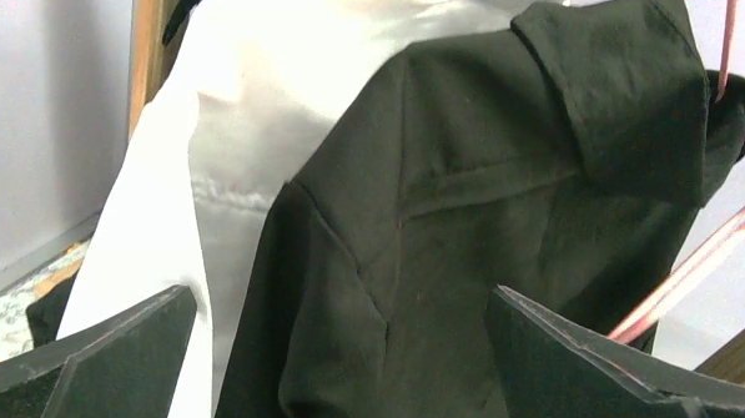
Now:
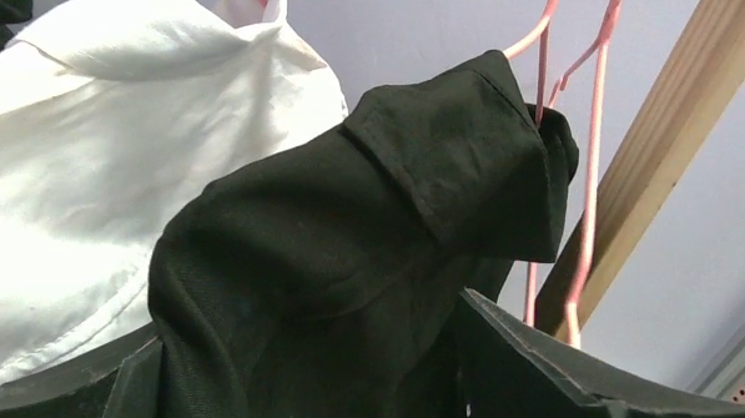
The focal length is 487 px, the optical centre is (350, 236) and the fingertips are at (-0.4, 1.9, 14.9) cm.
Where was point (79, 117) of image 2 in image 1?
[430, 15]
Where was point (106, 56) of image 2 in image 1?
out of view
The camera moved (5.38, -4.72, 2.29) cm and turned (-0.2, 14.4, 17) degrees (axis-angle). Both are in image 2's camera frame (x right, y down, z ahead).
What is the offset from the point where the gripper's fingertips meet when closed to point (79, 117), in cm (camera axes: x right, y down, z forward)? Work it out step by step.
Same point in image 1: (430, 15)
Lens distortion: small
Corrected for the turn = (430, 15) rotated by (0.2, -14.4, -17) degrees = (240, 16)
Parallax in x = 240 - 79 = 161 px
Pixels from centre = 240 - 350 = -110 px
Depth = (focal length × move right - pixels from centre × move ahead) / parallax = (487 × 5.38 - (-110) × 2.29) / 161 = (2620.06 - (-251.9)) / 161 = 2871.96 / 161 = 17.8 cm
Right of the camera = (x - centre x) × depth / focal length = (79 - 350) × 17.8 / 487 = -9.9 cm
Down from the camera = (y - centre y) × depth / focal length = (117 - 236) × 17.8 / 487 = -4.3 cm
Offset = (right, down, depth) - fingertips = (-9.9, -4.3, 17.8) - (-0.4, 1.9, 14.9) = (-9.5, -6.2, 2.9) cm
Is that point where the fingertips would close? no
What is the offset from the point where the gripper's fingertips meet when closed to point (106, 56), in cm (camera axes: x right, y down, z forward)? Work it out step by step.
Same point in image 1: out of view, so can't triangulate
Depth ≈ 16.8 cm
Right of the camera = (x - centre x) × depth / focal length = (106 - 350) × 16.8 / 487 = -8.4 cm
Down from the camera = (y - centre y) × depth / focal length = (56 - 236) × 16.8 / 487 = -6.2 cm
Offset = (right, down, depth) - fingertips = (-8.4, -6.2, 16.8) - (-0.4, 1.9, 14.9) = (-8.0, -8.1, 1.9) cm
Is that point where the fingertips would close? no
